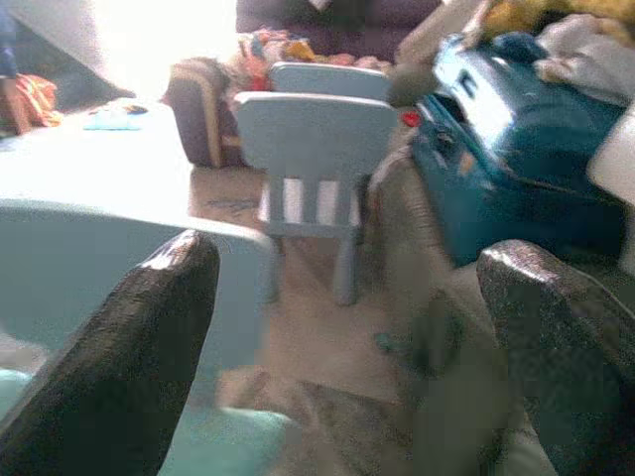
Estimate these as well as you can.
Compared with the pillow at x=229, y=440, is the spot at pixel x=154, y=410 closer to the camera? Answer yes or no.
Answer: Yes
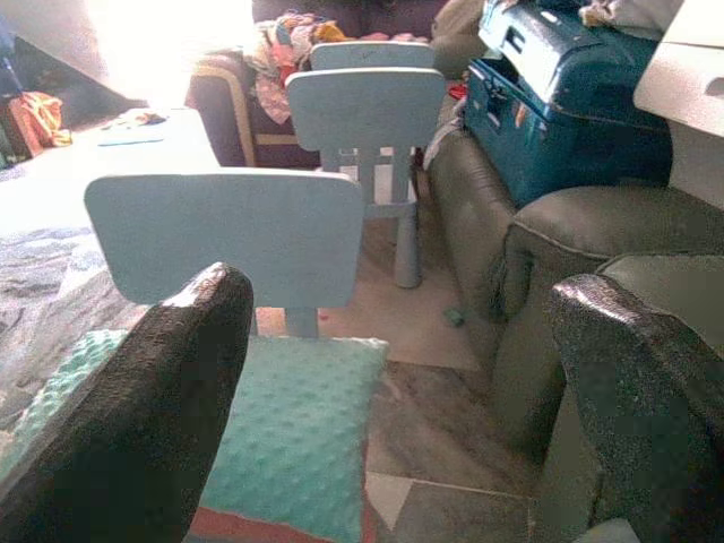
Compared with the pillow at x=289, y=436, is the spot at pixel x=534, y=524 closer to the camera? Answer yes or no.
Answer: No
